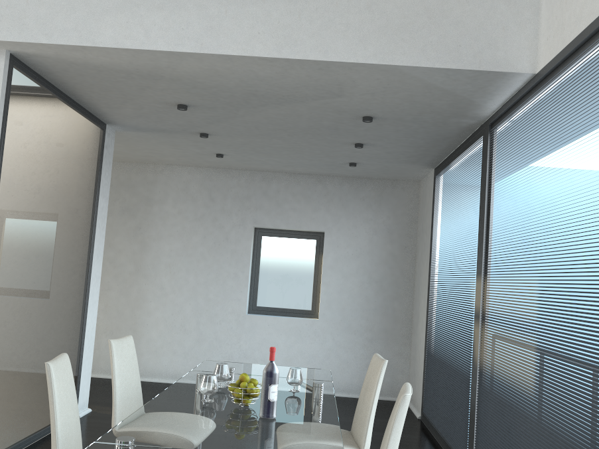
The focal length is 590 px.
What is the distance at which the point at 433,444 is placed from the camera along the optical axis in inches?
207

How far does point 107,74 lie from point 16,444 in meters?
2.71

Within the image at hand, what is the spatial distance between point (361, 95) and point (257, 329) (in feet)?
12.9

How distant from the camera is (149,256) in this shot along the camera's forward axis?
24.2ft

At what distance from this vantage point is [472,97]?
3.99 meters

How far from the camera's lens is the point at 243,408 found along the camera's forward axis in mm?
2900

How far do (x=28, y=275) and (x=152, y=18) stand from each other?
2040 mm

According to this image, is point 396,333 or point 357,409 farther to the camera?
point 396,333

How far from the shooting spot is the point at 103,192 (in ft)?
18.3

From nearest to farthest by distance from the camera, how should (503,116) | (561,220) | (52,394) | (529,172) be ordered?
(52,394) → (561,220) → (529,172) → (503,116)

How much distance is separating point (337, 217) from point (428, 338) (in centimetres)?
198

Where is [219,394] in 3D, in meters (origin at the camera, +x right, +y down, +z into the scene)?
(-0.43, 0.92, 3.17)

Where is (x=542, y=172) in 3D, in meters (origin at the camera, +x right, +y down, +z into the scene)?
(1.38, -0.29, 3.35)

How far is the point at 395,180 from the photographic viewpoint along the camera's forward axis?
7348 mm

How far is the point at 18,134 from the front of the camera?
157 inches

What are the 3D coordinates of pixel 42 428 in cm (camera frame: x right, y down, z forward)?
(-202, 161, 463)

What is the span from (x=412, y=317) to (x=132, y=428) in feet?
17.2

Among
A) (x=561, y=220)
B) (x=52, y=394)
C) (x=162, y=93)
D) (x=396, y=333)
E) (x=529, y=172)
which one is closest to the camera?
(x=52, y=394)

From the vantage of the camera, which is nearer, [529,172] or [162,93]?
[529,172]

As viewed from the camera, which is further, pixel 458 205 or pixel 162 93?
pixel 458 205

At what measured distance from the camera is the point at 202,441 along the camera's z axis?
2283 mm

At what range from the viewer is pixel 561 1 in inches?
125

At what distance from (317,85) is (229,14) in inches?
30.1
